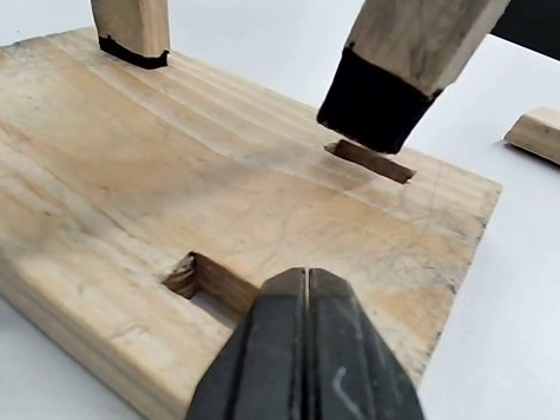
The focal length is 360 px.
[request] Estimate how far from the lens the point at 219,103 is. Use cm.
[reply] about 17.8 cm
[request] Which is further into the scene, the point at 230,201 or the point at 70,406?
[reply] the point at 230,201
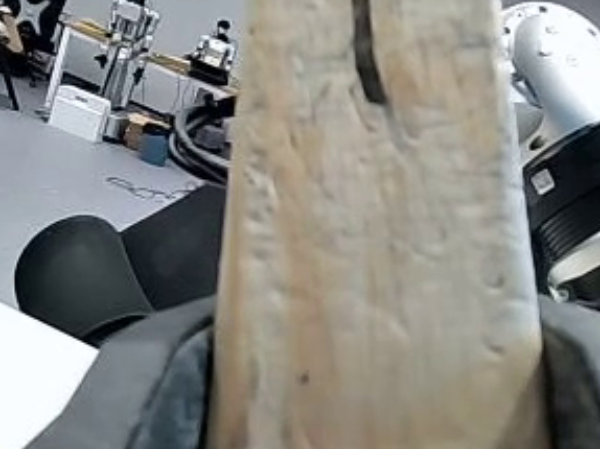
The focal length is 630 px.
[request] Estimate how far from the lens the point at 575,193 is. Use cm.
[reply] about 25.9 cm
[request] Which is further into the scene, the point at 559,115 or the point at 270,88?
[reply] the point at 559,115
